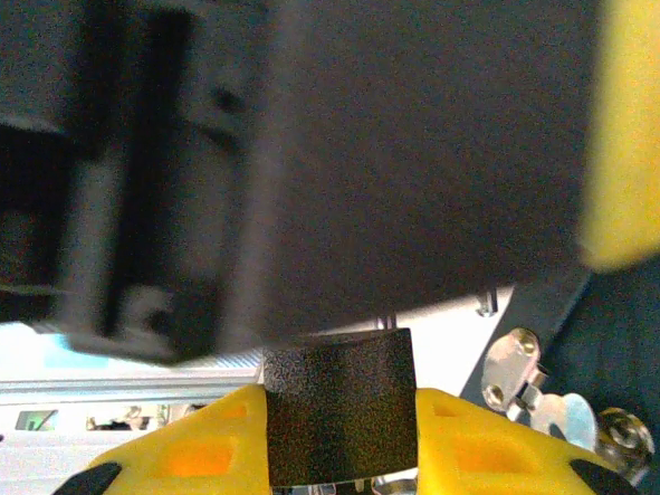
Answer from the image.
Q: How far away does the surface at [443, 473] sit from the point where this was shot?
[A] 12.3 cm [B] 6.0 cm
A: B
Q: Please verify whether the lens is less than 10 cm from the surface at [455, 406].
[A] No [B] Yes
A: B
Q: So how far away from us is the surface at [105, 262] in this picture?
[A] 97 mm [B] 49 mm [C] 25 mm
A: B
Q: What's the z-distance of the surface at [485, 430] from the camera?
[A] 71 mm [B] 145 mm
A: A
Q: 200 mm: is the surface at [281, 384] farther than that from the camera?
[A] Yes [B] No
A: B
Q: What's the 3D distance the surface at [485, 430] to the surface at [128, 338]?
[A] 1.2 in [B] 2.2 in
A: B
